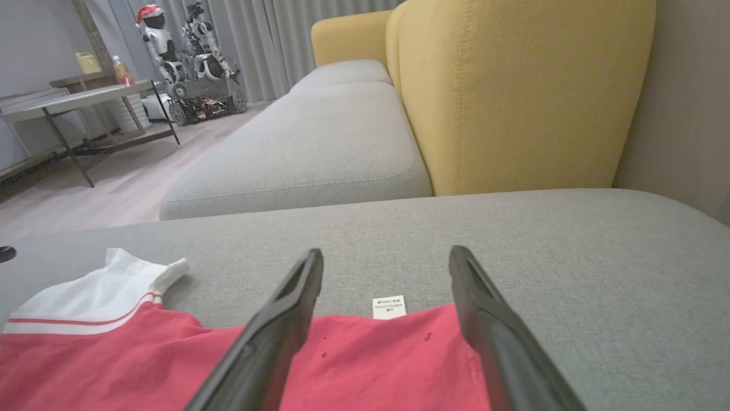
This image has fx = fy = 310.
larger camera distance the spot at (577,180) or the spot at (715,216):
the spot at (577,180)
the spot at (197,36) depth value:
304 cm
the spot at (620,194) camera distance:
40 cm
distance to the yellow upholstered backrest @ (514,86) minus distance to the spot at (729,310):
25 cm
